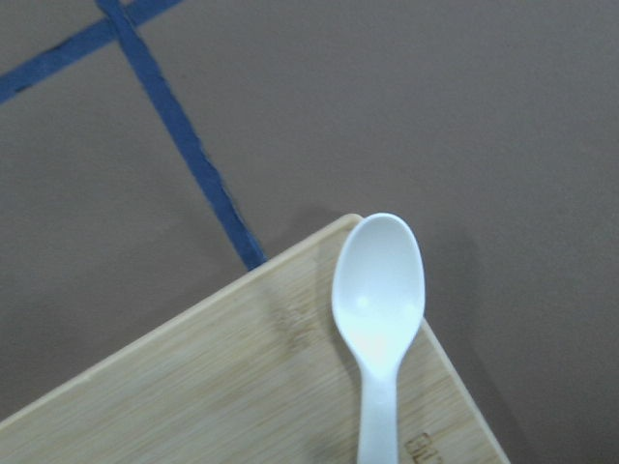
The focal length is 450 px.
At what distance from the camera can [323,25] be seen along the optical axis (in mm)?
181

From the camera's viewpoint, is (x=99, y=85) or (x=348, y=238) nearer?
(x=348, y=238)

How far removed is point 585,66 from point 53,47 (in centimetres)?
21.4

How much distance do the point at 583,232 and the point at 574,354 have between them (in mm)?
51

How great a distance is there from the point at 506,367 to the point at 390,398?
0.207 feet

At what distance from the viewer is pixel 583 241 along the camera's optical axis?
7.35 inches

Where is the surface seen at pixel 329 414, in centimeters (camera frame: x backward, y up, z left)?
(-16.9, -6.7, -0.7)

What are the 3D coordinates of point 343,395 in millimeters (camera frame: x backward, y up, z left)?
(-168, -60, -13)

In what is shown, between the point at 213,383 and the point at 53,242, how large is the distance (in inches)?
3.41

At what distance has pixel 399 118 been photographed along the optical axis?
18.3 cm

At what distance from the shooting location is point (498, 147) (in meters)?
0.184

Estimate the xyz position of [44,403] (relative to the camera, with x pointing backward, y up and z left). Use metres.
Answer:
(-0.168, -0.064, 0.100)

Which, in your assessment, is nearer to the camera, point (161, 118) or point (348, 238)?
point (348, 238)

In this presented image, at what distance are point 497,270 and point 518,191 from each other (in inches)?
1.32

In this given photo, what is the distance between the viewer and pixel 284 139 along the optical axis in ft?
0.598

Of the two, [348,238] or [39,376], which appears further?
[39,376]

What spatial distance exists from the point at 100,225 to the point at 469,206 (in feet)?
0.494

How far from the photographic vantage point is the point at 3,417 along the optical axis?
18.1 cm

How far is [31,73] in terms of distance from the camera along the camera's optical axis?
0.581ft

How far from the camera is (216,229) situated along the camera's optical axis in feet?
0.599

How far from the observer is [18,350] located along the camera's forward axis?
0.182 metres
